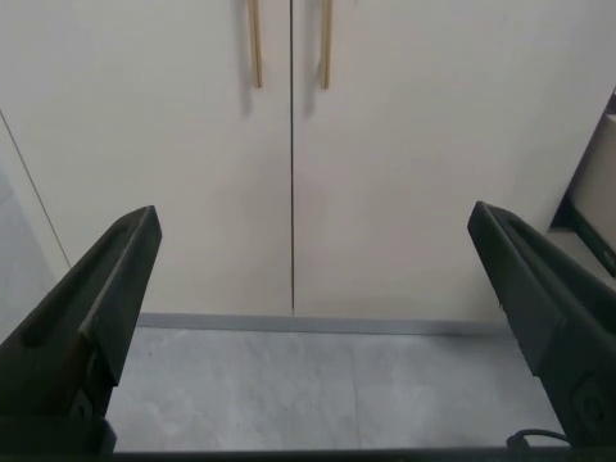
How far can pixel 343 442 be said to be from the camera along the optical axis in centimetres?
72.0

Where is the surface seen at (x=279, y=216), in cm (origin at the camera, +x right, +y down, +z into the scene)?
(-4.6, -2.2, 65.2)

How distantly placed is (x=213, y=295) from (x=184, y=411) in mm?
216

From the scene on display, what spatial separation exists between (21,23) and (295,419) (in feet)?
2.36

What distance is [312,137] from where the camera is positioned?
57.2 centimetres

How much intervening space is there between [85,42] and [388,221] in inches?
18.80

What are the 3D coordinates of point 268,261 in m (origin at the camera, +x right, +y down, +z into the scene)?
(-0.068, 0.052, 0.710)

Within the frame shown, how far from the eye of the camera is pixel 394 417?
758 mm

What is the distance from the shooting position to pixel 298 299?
76.7 cm

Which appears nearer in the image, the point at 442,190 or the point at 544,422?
the point at 442,190

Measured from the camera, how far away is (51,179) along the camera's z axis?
0.61 metres

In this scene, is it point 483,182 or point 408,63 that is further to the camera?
point 483,182

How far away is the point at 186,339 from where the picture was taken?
864 millimetres

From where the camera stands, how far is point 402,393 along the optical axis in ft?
2.61

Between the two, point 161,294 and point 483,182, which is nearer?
point 483,182

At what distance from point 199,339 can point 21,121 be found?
51.8 cm

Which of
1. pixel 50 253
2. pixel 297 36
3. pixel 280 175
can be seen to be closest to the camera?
pixel 297 36

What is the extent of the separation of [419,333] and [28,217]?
0.76 m

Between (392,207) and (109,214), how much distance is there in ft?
1.45

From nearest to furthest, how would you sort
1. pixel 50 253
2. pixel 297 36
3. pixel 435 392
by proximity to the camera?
pixel 297 36
pixel 50 253
pixel 435 392

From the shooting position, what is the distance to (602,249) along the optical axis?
0.57 metres

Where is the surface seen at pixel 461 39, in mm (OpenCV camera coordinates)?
(177, -223, 497)

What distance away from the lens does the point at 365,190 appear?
62.5cm
